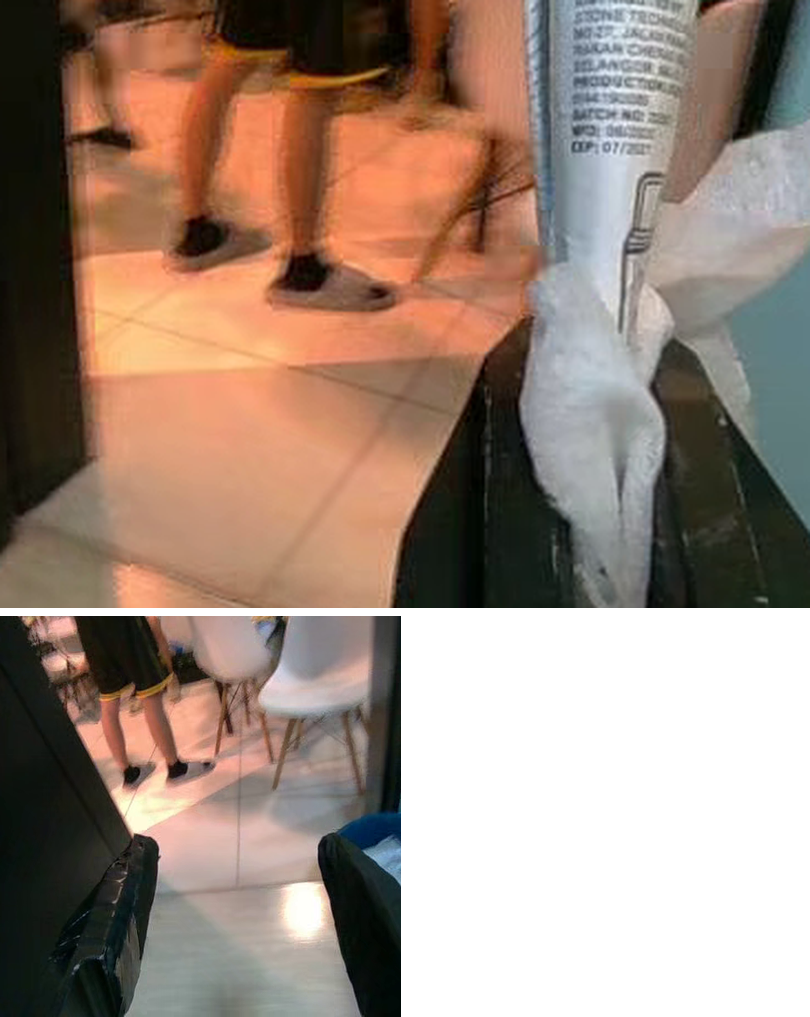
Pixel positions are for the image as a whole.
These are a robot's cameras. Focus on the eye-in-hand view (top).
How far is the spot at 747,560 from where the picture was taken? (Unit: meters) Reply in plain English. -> Seen from the camera, the spot at 747,560 lies at a depth of 0.068 m.
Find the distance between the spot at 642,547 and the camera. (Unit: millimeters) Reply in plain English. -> The distance between the lens and the spot at 642,547 is 72 mm.
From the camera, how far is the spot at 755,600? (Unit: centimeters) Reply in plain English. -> The estimated depth of the spot at 755,600 from the camera is 6.6 cm.
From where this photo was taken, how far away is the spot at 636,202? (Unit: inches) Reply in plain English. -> The spot at 636,202 lies at roughly 3.2 in from the camera.
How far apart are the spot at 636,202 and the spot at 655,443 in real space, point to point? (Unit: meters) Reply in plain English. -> The real-world distance between the spot at 636,202 and the spot at 655,443 is approximately 0.022 m.
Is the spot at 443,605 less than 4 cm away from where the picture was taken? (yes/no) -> No.
